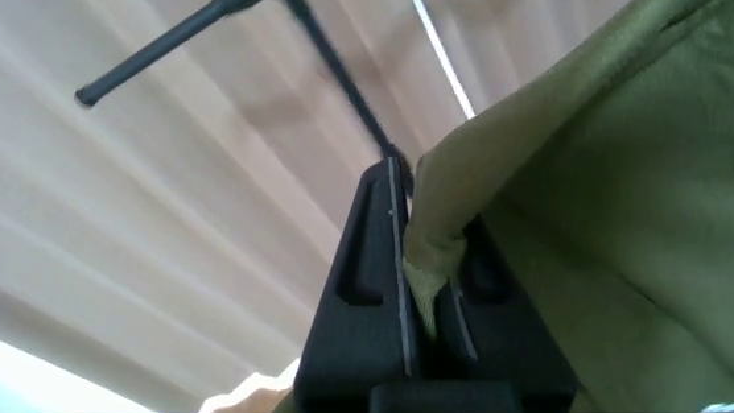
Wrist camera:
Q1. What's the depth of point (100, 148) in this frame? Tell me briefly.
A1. About 78.4 centimeters.

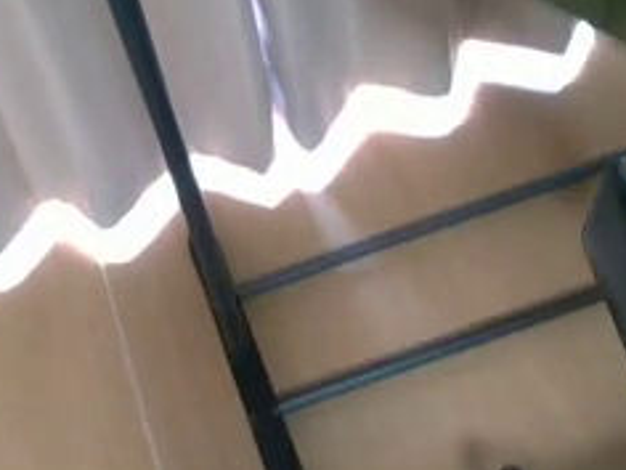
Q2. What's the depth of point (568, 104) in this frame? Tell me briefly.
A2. About 112.7 centimeters.

